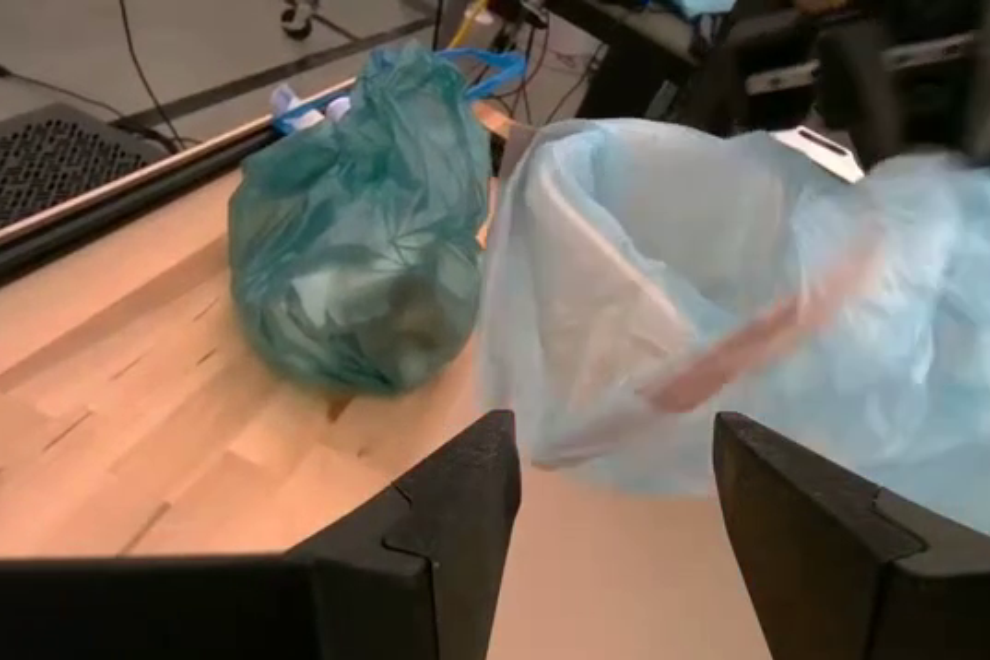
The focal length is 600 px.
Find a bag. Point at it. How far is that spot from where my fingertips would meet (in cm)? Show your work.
Where the fingertips would meet: at (620, 443), depth ≈ 11.0 cm
Bag: at (358, 205), depth ≈ 38.4 cm
Ahead = object depth − fingertip depth = 38.4 − 11.0 = 27.4 cm
Right of the fingertips ≈ -14.3 cm
Down from the fingertips ≈ -10.5 cm
Distance = √(ahead² + right² + down²) = √(27.4² + (-14.3)² + (-10.5)²) = 32.6 cm
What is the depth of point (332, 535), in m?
0.062
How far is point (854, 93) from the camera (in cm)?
27.9
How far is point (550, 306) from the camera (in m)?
0.197
